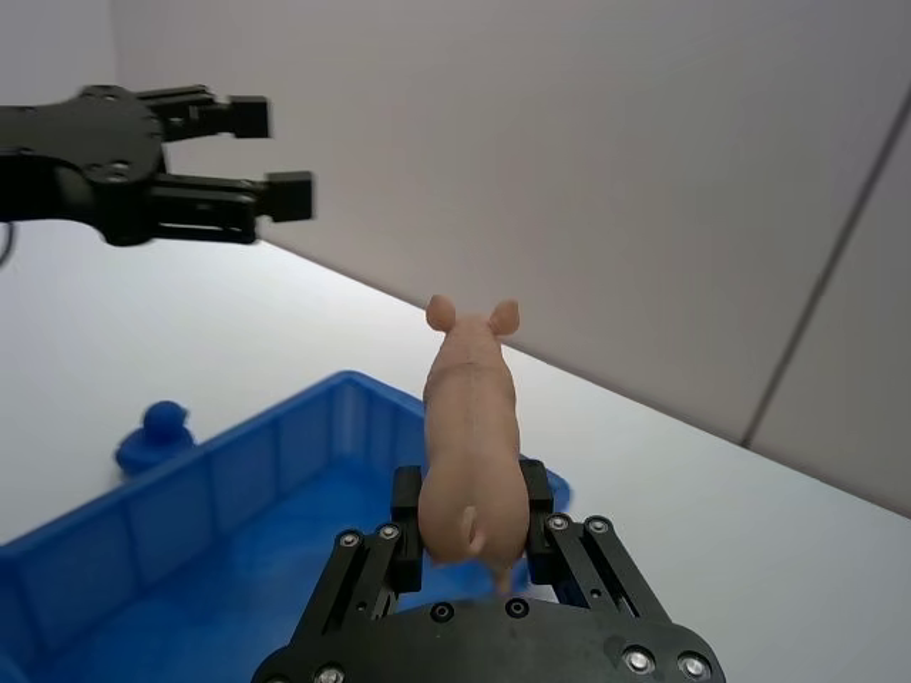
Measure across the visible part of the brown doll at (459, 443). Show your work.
Physical size ≈ 2.7 cm
Edge pixels: (425, 442), (519, 445)
Apparent size = √((519 − 425)² + (445 − 442)²) = 94 px
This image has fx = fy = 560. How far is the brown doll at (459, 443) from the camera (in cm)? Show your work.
Depth = focal length × physical size ÷ apparent size = 560 × 2.7 ÷ 94 = 16.1 cm
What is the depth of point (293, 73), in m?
0.624
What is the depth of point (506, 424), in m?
0.165
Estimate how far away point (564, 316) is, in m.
0.557
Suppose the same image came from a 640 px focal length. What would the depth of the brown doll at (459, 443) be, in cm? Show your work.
Depth = focal length × physical size ÷ apparent size = 640 × 2.7 ÷ 94 = 18.4 cm
